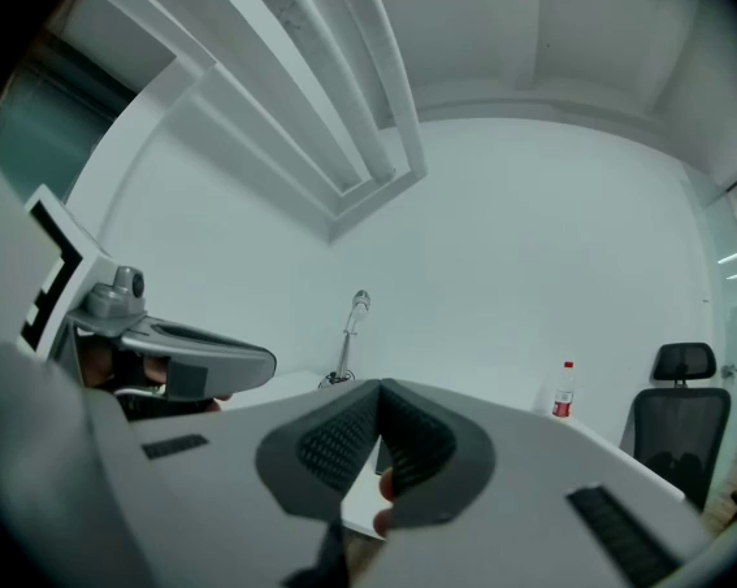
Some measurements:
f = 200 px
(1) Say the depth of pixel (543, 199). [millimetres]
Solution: Pixel (543, 199) sits about 677 millimetres away.
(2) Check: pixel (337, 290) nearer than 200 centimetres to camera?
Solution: yes
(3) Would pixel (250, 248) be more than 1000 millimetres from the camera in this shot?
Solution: no
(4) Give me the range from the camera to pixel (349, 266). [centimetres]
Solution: 102.1 centimetres.
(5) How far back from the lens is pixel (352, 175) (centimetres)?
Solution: I'd say 107.7 centimetres.
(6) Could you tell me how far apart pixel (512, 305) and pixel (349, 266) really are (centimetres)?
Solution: 78.7 centimetres or so.
